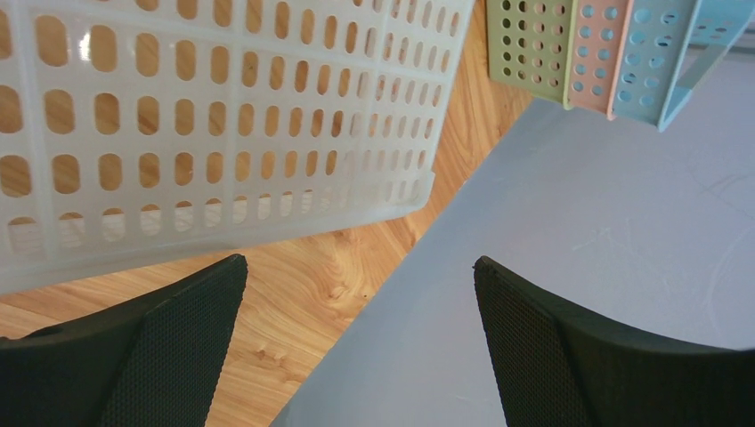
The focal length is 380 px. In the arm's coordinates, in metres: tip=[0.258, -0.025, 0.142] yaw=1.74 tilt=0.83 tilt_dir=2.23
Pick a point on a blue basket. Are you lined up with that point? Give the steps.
Blue basket: at (672, 24)
Spot straight below the gripper: (217, 168)
Offset right in the image ≈ 0.242 m
Offset up in the image ≈ 0.075 m
Image right, in the arm's axes = (cos(yaw), sin(yaw)) = (cos(1.74), sin(1.74)) = (-0.168, 0.986)
Image up, in the arm's axes = (-sin(yaw), cos(yaw)) = (-0.986, -0.168)
Move = offset right × image right + offset up × image up = 0.242 × (-0.168, 0.986) + 0.075 × (-0.986, -0.168) = (-0.115, 0.226) m
Goal = tip + move = (0.258, -0.025) + (-0.115, 0.226) = (0.143, 0.201) m
Distance to move = √((-0.115)² + 0.226²) = 0.254 m
Lined up (within 0.02 m)? 0.254 ≥ 0.02, so no
